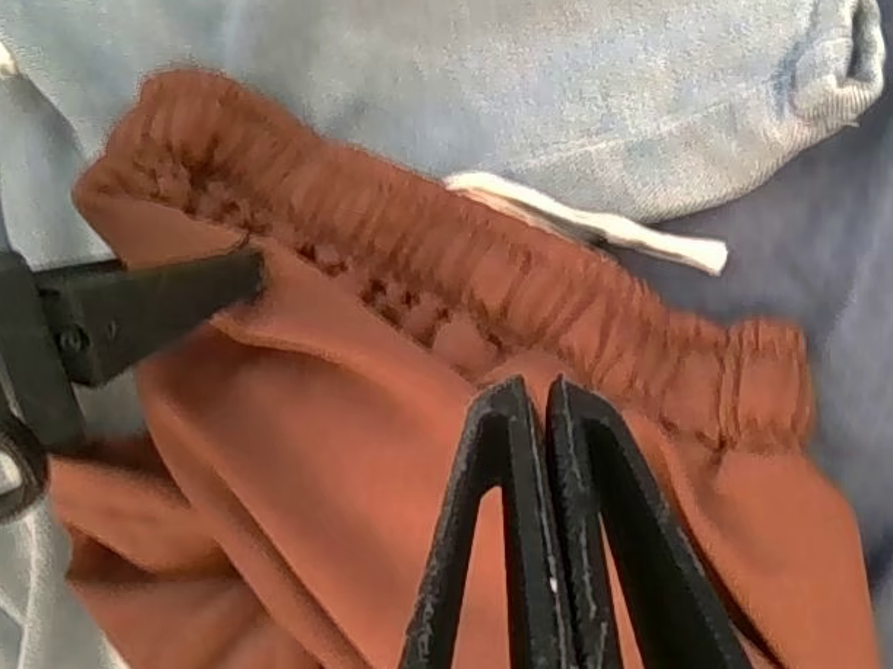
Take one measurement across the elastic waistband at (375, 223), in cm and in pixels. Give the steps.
Actual size ≈ 23.2 cm
Edges: (127, 115), (813, 415)
Size in pixels = √((813 − 127)² + (415 − 115)²) = 749 px
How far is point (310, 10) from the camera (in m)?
0.324
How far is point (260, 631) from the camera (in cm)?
32.0
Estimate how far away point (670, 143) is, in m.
0.296
